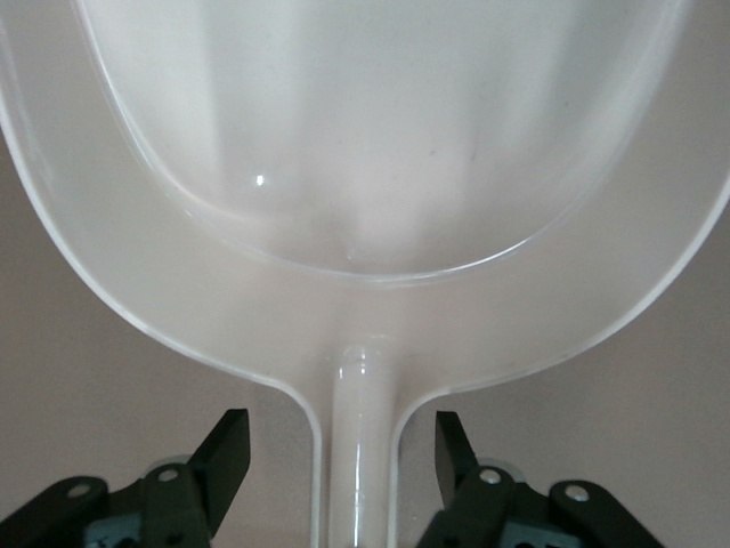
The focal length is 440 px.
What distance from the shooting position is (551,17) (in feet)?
0.490

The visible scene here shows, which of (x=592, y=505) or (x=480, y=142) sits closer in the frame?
(x=592, y=505)

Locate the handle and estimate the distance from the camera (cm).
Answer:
(359, 480), 14.5 cm

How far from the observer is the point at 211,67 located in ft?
0.529

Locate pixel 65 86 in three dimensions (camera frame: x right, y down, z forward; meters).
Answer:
(-0.103, -0.065, 0.149)

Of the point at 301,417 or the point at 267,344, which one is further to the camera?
the point at 301,417

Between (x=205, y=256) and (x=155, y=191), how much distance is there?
0.106 feet

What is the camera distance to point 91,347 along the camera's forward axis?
0.216m

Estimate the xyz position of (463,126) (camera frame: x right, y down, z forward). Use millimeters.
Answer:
(36, -57, 166)

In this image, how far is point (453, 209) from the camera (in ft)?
0.584

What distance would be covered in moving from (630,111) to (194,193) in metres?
0.166

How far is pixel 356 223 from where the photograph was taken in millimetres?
183

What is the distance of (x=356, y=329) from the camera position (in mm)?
172

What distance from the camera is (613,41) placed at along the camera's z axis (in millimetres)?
150

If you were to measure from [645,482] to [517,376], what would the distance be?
163 mm

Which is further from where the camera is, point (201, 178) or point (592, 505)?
point (201, 178)

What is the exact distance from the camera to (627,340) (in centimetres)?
20.3

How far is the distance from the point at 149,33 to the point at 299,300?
0.364ft
